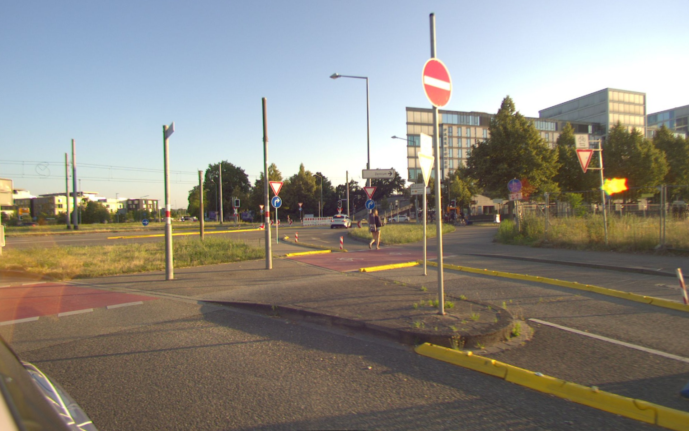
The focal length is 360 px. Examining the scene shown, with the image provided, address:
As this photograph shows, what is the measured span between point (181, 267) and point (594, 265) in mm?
11403

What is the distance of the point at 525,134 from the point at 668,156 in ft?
88.7

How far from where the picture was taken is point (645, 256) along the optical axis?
9.88m

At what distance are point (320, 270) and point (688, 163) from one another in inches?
2536

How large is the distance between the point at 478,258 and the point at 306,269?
5700mm

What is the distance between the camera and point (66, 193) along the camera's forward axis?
136ft

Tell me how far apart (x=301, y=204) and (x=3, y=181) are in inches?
2079

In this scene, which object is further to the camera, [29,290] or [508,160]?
[508,160]

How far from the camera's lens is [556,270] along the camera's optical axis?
8767mm

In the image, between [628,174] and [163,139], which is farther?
[628,174]

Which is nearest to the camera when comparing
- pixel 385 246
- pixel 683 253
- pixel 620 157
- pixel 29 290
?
pixel 29 290

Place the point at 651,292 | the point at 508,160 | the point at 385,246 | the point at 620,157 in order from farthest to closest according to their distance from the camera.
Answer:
the point at 620,157 → the point at 508,160 → the point at 385,246 → the point at 651,292

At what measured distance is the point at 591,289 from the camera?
6465mm

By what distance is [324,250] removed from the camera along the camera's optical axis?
1531cm

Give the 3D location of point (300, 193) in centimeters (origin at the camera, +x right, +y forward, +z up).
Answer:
(-846, 7769, 451)

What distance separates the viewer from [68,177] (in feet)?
136

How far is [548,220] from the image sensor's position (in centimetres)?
1441

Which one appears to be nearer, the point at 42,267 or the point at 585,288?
the point at 585,288

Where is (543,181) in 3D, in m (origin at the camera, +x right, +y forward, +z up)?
(23.30, 40.92, 3.68)

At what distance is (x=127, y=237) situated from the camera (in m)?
26.9

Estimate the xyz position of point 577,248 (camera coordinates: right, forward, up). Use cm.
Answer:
(817, 1227, -114)

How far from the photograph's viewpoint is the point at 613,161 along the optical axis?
161ft

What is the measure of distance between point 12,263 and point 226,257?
6.39 meters
